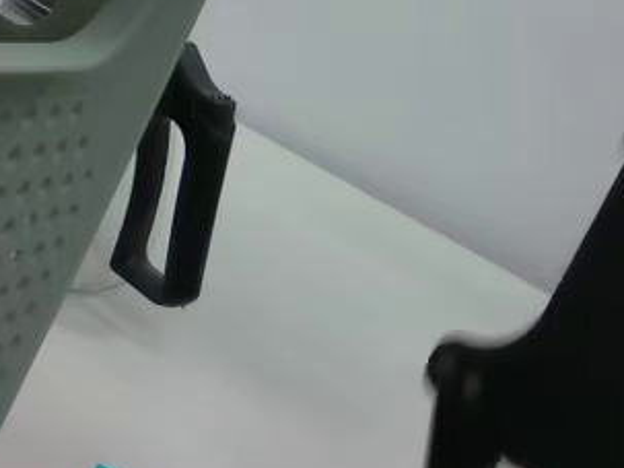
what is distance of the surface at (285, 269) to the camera roughly 27.5 inches
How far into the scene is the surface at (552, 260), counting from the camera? roughly 35.5 inches
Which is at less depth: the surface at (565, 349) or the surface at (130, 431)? the surface at (565, 349)
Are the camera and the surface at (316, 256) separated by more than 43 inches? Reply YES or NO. NO
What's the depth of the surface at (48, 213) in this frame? roughly 12.3 inches
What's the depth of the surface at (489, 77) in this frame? roughly 34.9 inches
